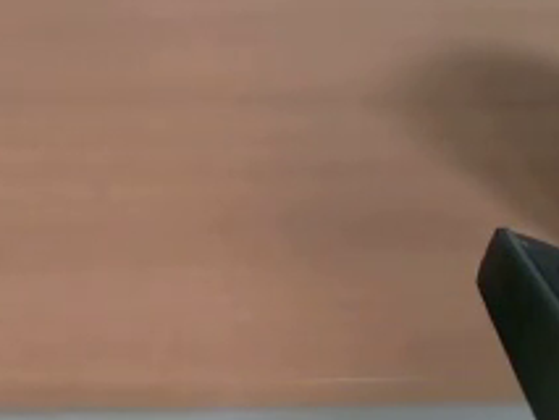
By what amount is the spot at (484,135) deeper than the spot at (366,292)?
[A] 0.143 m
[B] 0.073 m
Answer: [A] 0.143 m
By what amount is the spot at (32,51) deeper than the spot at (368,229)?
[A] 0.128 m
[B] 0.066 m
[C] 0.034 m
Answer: [A] 0.128 m
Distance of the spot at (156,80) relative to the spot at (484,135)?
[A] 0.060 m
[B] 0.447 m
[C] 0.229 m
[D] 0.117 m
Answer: [C] 0.229 m
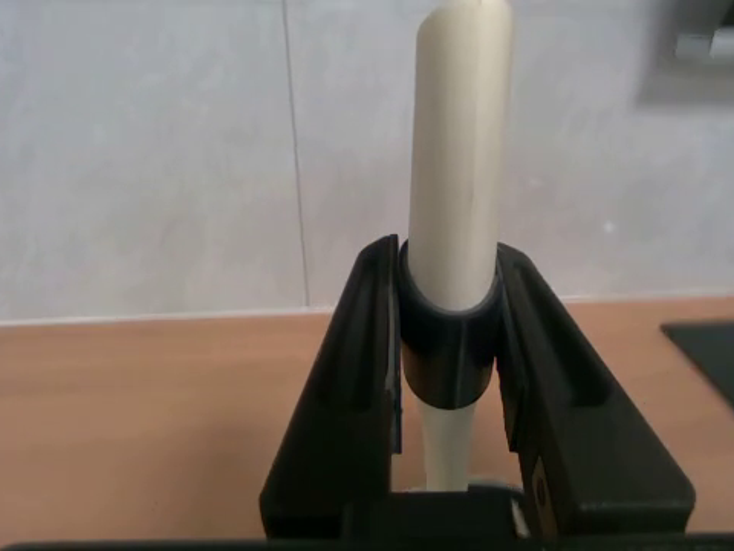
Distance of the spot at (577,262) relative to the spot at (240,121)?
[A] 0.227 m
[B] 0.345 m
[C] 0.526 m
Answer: [C] 0.526 m
